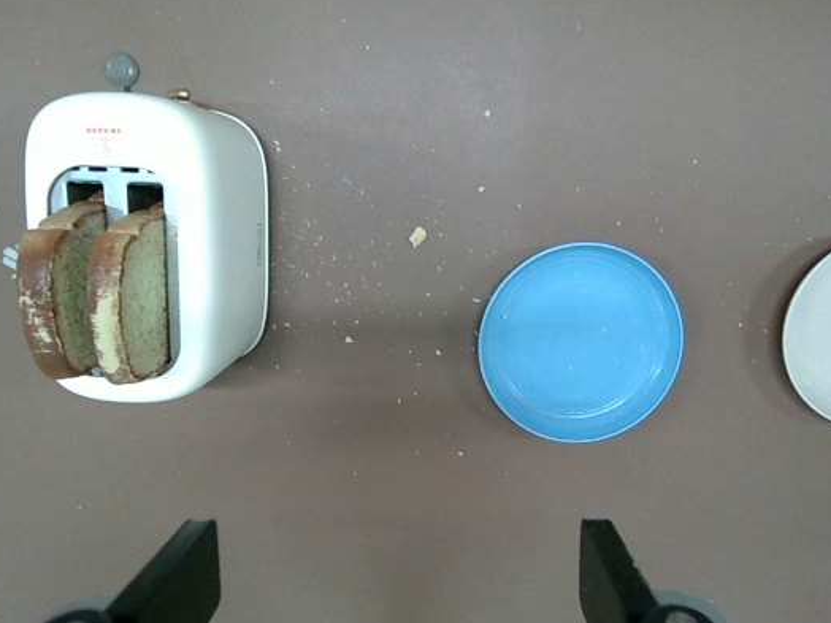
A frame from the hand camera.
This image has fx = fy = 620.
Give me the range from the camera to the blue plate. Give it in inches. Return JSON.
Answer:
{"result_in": 24.0}
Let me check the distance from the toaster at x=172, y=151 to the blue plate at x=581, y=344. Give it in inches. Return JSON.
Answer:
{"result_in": 15.9}
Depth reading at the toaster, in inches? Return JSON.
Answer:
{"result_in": 16.5}
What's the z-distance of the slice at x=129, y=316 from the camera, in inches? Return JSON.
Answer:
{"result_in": 14.9}
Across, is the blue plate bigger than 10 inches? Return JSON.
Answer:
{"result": false}
